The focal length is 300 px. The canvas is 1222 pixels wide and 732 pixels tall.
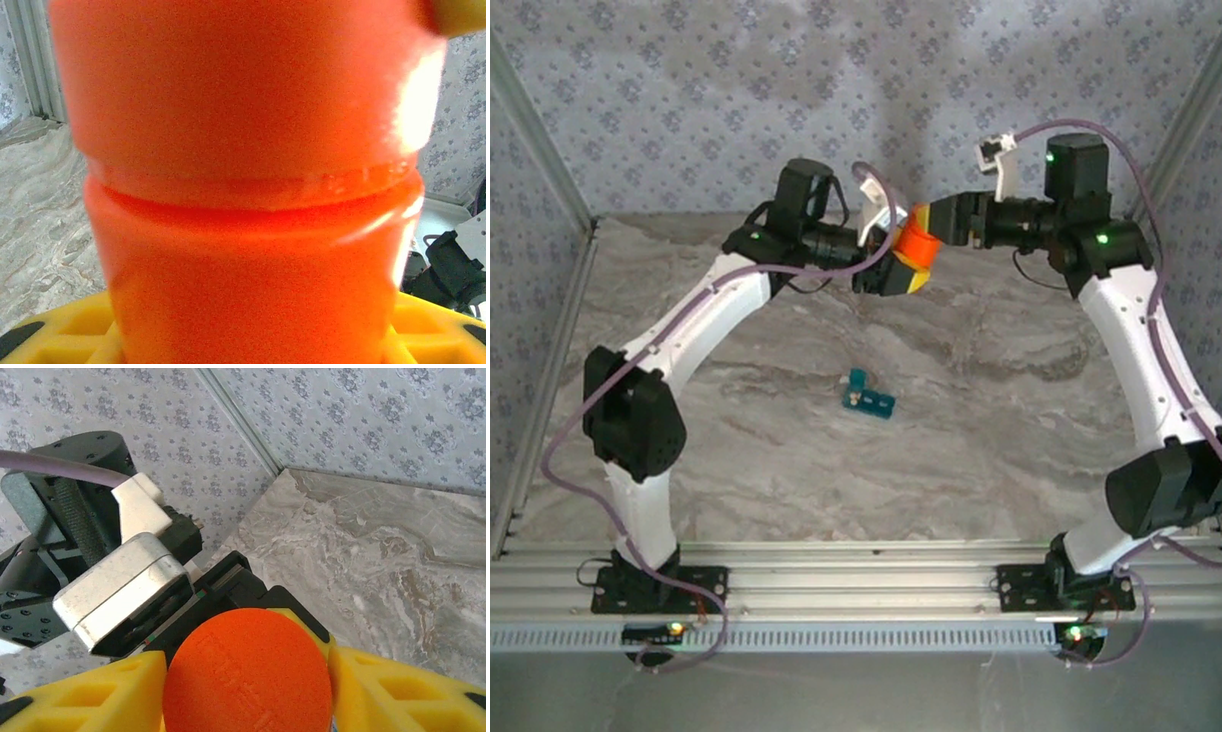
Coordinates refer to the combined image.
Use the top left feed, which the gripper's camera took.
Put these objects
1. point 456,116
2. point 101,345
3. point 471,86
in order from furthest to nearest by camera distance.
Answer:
1. point 456,116
2. point 471,86
3. point 101,345

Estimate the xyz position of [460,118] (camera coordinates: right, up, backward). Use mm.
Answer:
(447, 135, -616)

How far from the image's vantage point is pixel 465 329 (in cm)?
6.1

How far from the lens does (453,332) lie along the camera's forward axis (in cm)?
6.1

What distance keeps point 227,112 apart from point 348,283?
1.34 inches

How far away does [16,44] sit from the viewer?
0.539 metres

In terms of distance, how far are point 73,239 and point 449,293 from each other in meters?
0.548

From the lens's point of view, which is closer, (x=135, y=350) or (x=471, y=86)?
(x=135, y=350)

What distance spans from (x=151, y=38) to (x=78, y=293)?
1.388ft

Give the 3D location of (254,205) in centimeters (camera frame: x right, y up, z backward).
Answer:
(0.1, -0.4, -4.7)

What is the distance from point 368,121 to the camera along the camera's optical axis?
1.74 inches

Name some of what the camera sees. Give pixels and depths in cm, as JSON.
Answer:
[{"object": "bottle", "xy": [251, 189], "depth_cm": 4.6}]

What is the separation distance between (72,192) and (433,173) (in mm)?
768

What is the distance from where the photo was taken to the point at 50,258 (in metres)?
0.397

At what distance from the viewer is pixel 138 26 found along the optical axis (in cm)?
3.8

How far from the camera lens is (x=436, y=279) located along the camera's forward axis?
448mm

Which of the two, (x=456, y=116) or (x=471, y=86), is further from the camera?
(x=456, y=116)

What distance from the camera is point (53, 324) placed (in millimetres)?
62
